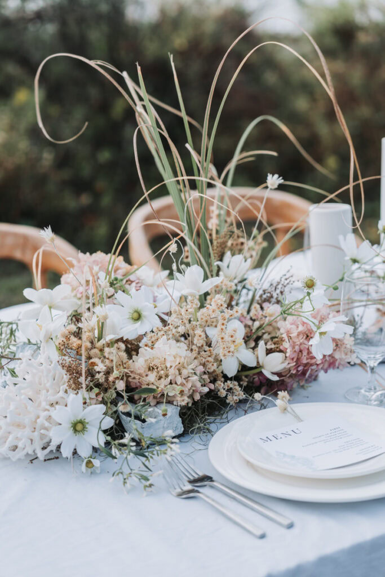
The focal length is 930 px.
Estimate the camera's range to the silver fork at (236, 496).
1099 millimetres.
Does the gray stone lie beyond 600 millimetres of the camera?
Yes.
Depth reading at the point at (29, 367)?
1201 millimetres.
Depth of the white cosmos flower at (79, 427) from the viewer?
1136 millimetres.
